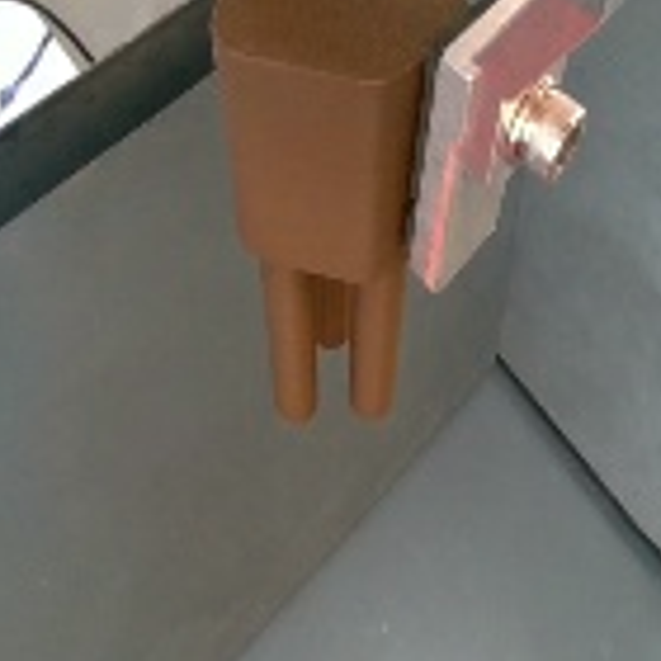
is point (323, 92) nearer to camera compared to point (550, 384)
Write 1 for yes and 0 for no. 1
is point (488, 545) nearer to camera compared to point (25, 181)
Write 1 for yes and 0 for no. 0
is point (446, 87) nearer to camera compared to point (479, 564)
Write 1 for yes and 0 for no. 1
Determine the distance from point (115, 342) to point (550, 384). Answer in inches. 10.7 inches
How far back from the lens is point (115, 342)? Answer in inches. 13.2 inches
